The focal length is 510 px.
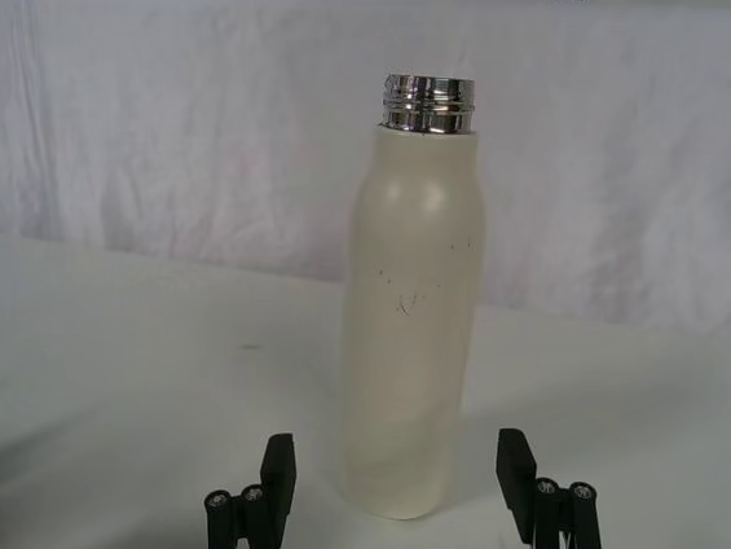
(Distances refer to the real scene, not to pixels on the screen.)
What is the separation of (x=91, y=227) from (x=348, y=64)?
1.384 feet

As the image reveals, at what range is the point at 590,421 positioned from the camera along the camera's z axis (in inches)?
14.60

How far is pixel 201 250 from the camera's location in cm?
68.0

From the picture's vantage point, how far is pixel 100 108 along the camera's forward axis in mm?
644

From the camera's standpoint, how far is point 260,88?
588 mm

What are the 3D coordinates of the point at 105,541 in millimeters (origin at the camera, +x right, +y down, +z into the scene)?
(-132, 136, 257)

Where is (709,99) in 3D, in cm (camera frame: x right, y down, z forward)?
(33.8, -17.2, 49.0)

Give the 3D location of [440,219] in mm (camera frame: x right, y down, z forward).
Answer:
(31, -23, 212)

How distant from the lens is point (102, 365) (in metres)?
0.410

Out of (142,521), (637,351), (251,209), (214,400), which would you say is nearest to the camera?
(142,521)

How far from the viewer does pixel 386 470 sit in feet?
0.862

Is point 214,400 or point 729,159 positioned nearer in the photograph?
point 214,400

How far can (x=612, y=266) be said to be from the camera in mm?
571

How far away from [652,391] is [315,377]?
0.279m

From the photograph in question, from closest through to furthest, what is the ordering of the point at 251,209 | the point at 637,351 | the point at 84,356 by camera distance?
the point at 84,356
the point at 637,351
the point at 251,209

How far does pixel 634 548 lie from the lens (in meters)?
0.266

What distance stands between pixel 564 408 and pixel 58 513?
1.109 feet

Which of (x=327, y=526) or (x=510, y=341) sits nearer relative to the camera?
(x=327, y=526)

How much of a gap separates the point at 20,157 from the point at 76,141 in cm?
9.6

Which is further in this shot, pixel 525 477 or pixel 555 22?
pixel 555 22

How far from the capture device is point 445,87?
209mm

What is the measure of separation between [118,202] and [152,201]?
5.1 centimetres

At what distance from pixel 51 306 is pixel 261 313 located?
0.206 m
